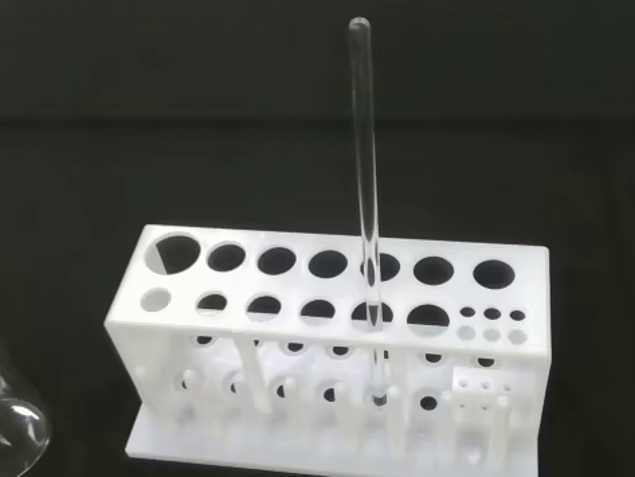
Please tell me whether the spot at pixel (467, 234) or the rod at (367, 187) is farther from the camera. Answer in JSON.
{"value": "spot at pixel (467, 234)"}
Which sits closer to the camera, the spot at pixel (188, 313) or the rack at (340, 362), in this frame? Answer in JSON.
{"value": "spot at pixel (188, 313)"}
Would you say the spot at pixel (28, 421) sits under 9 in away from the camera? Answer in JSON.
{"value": false}
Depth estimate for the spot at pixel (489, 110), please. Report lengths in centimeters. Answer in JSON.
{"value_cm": 65.0}
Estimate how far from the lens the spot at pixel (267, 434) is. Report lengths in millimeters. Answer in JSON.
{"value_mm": 467}
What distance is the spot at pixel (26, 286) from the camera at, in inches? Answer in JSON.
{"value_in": 22.6}
